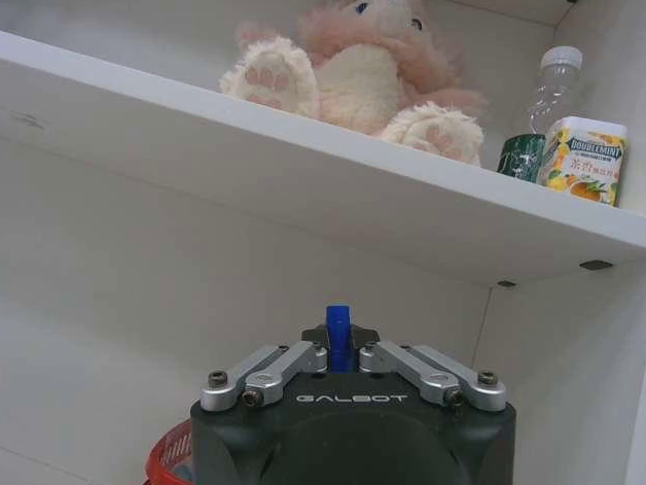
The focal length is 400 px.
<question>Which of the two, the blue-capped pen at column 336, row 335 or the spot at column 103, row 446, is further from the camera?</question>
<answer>The spot at column 103, row 446 is the farther one.</answer>
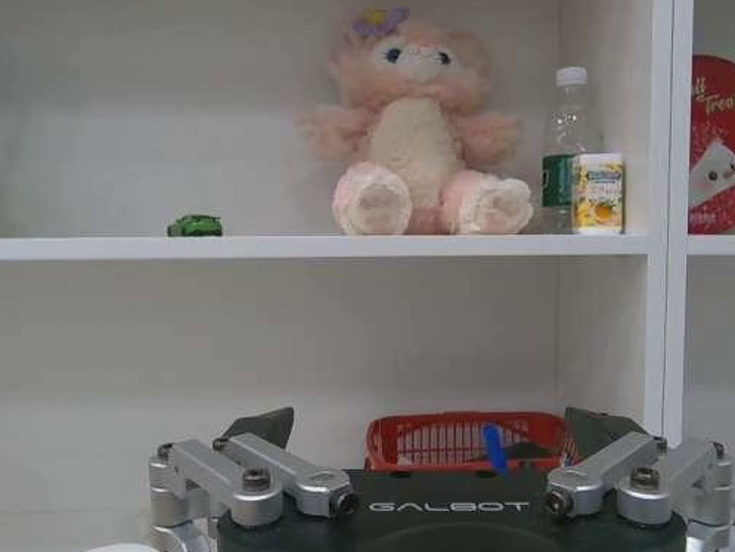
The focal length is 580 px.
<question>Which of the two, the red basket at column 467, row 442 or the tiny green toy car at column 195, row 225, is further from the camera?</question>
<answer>The red basket is the farther one.</answer>
